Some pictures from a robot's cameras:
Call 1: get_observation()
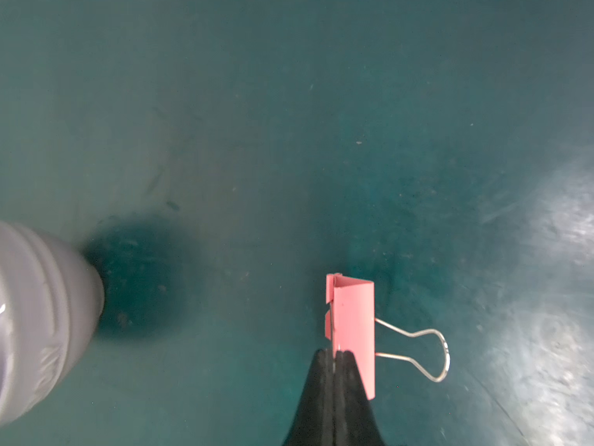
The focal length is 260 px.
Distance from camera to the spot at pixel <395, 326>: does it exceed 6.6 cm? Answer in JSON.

{"result": true}

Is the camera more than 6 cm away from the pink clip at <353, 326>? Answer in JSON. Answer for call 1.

{"result": true}

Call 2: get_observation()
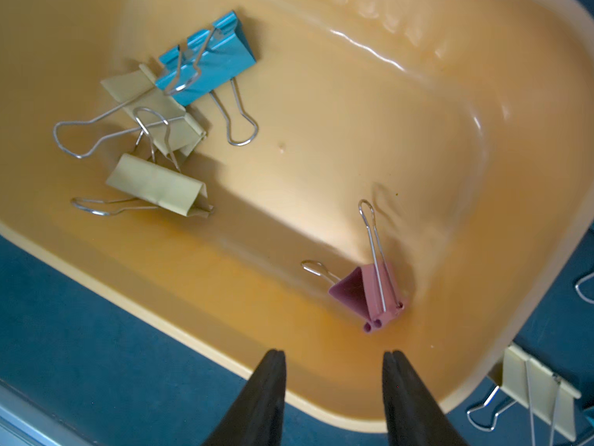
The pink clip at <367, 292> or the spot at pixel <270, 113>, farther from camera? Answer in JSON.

{"result": "spot at pixel <270, 113>"}

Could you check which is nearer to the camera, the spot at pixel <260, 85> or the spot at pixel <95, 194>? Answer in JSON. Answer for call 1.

{"result": "spot at pixel <260, 85>"}

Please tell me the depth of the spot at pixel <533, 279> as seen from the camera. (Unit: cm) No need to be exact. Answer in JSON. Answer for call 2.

{"result_cm": 9}

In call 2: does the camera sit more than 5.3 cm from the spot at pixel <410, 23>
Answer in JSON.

{"result": true}

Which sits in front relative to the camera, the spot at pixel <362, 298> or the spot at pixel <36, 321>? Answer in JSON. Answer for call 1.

{"result": "spot at pixel <362, 298>"}

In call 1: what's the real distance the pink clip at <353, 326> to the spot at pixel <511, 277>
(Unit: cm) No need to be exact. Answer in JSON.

{"result_cm": 9}

